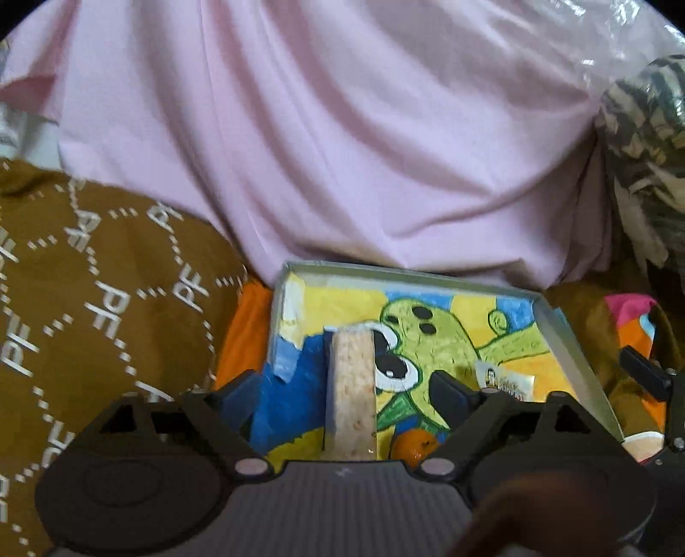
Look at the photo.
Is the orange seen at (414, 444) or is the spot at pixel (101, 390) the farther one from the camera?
The orange seen at (414, 444) is farther.

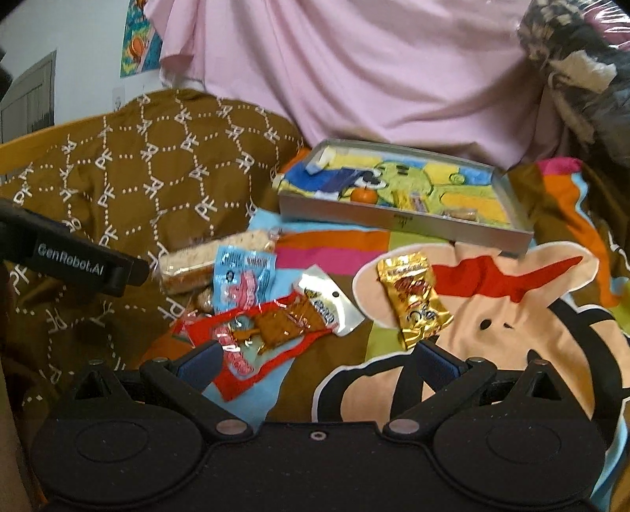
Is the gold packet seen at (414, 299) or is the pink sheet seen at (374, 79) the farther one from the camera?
The pink sheet is farther.

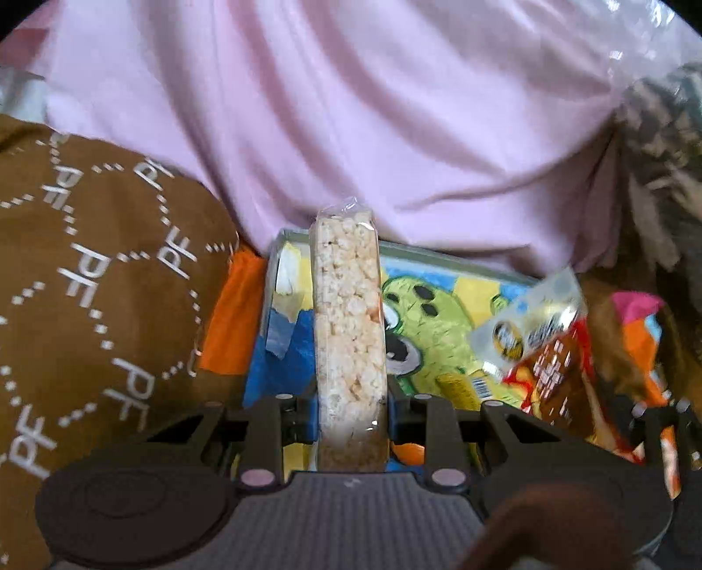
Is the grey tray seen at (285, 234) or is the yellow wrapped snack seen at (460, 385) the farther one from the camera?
The grey tray is farther.

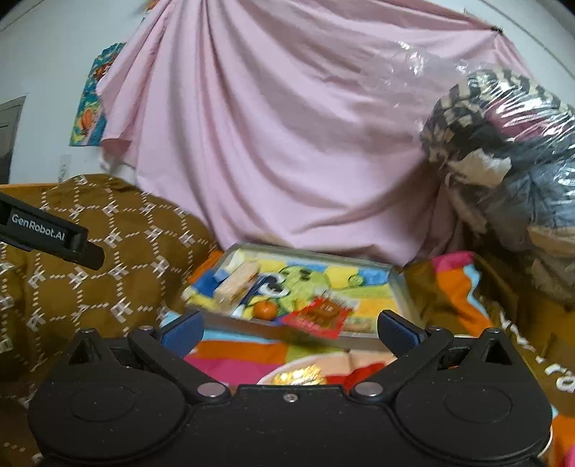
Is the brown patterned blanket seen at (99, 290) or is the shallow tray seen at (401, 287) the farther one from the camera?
The shallow tray is farther.

